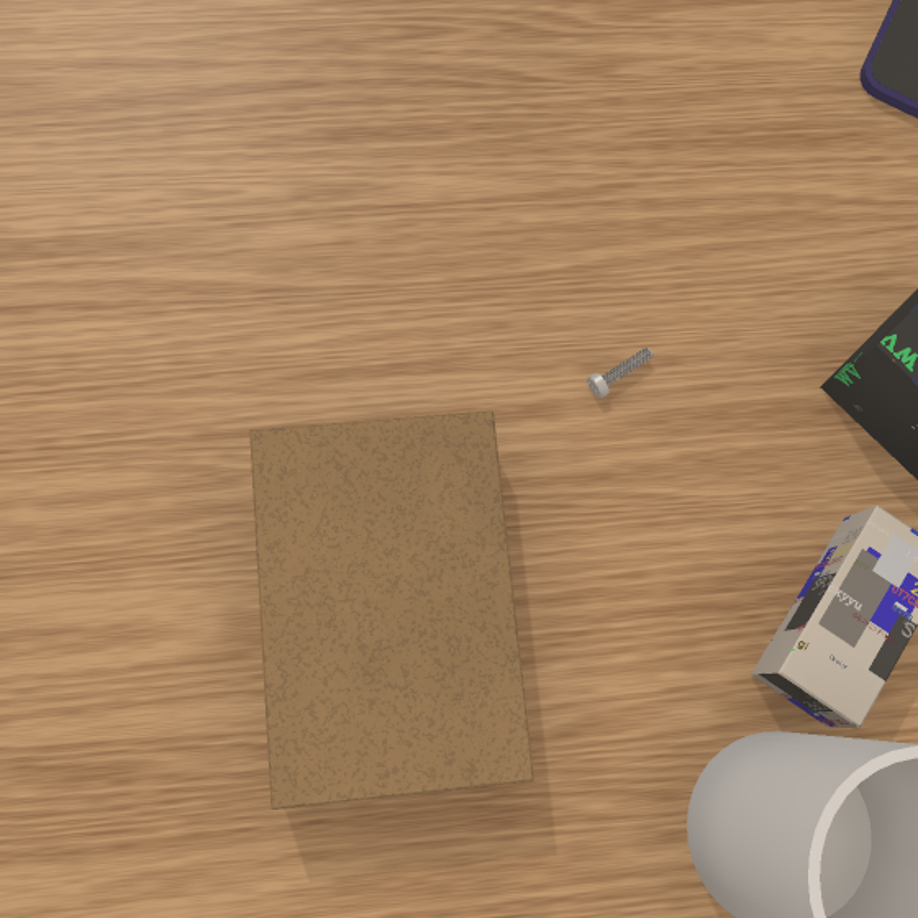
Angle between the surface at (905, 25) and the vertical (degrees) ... 90
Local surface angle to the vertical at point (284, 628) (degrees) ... 90
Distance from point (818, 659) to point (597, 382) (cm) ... 12.6
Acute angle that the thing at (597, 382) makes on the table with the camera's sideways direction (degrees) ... 34
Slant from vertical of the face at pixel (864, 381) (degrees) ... 0
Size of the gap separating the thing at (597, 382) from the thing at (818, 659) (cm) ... 9.5
